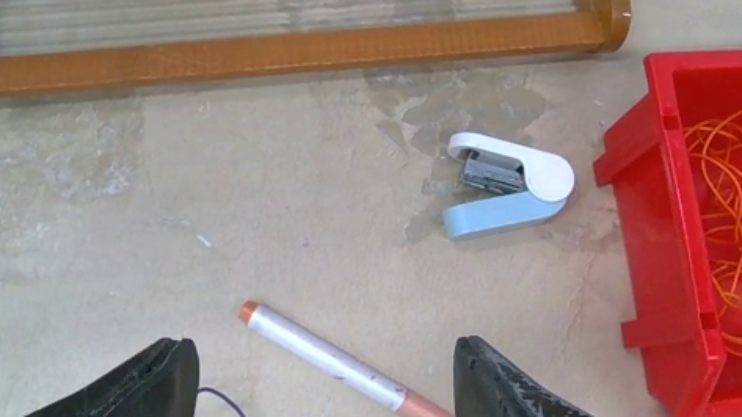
For someone facing the lens head-on, which arm, right or left, would have to reach across their body to touch the pale blue stapler?
[1] right
[2] left
=> [1] right
Which side border of the image, left or right, has more space between it and the pale blue stapler?
[1] left
[2] right
=> [1] left
